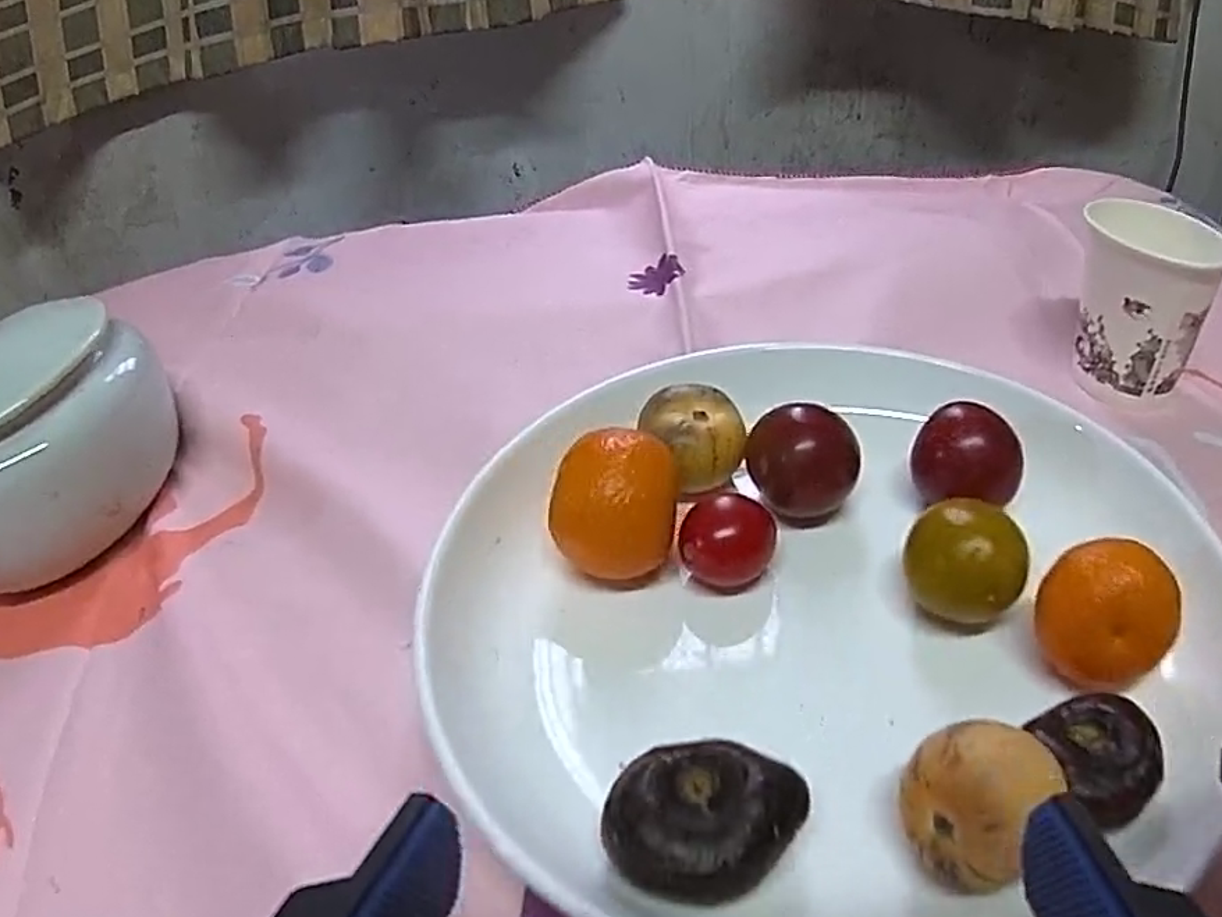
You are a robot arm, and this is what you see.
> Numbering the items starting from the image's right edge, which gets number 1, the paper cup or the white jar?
the paper cup
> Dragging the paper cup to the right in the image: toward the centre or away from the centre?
away from the centre
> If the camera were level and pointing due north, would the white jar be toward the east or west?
west
